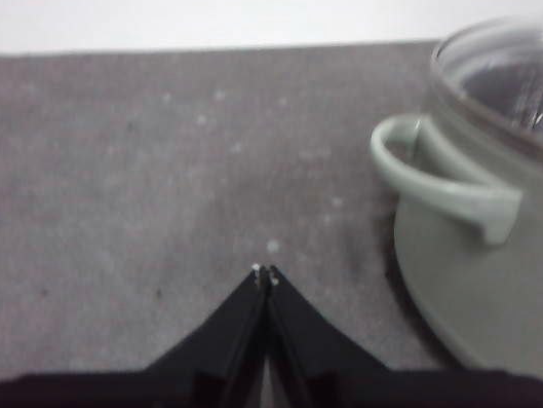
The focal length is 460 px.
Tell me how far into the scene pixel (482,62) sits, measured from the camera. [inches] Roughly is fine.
Depth: 11 in.
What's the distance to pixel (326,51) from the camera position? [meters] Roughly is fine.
Looks like 0.71 m.
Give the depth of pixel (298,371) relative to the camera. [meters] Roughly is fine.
Looks like 0.08 m.
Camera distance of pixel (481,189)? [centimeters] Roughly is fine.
17 cm from the camera.
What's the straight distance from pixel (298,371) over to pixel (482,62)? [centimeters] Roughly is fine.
About 26 cm apart.
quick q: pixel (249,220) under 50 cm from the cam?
Yes
